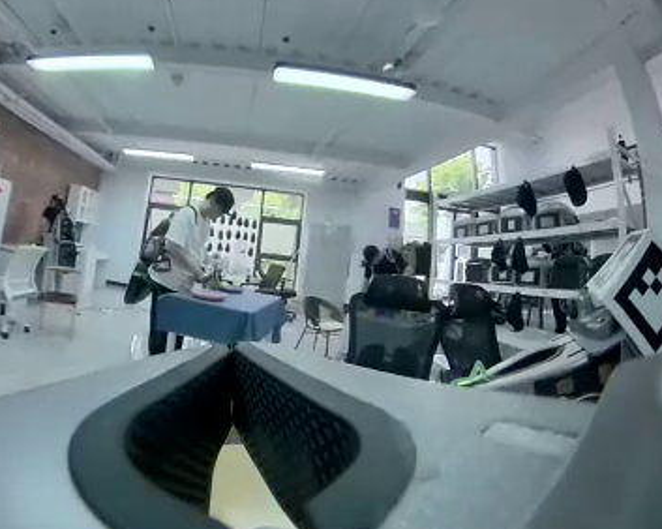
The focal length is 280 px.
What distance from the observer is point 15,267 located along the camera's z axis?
5.115 feet

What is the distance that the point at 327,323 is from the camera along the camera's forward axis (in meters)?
3.634

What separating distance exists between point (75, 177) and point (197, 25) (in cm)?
420.3

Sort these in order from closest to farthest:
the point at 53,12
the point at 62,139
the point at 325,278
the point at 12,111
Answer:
1. the point at 53,12
2. the point at 12,111
3. the point at 62,139
4. the point at 325,278

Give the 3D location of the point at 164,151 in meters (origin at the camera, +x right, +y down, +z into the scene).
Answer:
(-2.757, -1.878, 3.924)

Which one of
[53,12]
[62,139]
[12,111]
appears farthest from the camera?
[62,139]

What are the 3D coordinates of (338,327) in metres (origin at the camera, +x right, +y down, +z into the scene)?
(0.100, 0.741, 3.509)

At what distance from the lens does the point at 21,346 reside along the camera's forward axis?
1562 mm

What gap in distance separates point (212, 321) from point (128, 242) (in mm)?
4299

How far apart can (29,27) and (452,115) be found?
4.678 metres

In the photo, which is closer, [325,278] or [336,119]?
[336,119]

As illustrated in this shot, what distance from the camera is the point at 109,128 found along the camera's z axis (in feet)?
10.068

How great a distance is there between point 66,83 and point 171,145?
2.083 meters

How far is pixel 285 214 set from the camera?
18.253 ft

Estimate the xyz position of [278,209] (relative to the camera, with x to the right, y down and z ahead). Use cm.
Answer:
(-100.9, -108.2, 550.8)

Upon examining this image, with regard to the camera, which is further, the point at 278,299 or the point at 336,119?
the point at 336,119

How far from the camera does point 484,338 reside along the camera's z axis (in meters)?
1.495

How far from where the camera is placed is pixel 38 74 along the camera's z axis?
5.124 feet

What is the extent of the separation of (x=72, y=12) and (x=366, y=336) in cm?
326.1

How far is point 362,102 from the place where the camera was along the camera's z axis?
9.731 ft

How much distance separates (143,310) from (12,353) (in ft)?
8.416

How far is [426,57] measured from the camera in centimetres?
217.6

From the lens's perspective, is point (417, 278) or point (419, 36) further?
point (419, 36)
